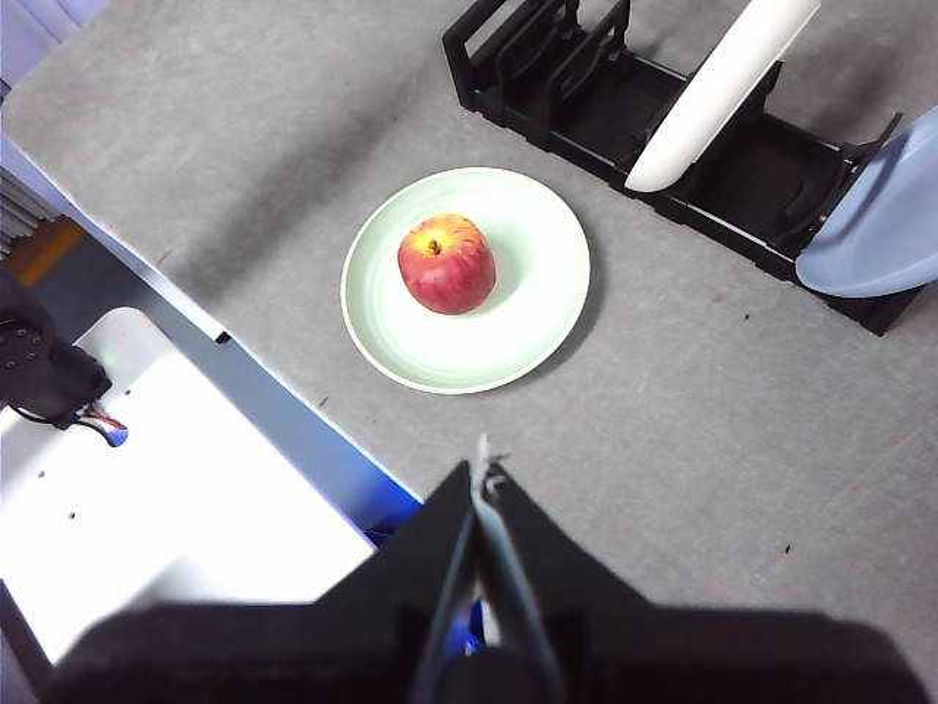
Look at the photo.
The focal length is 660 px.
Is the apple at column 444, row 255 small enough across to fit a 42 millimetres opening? nope
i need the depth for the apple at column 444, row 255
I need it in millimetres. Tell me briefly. The estimated depth of the apple at column 444, row 255 from the camera is 477 millimetres.
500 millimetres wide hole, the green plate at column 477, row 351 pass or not yep
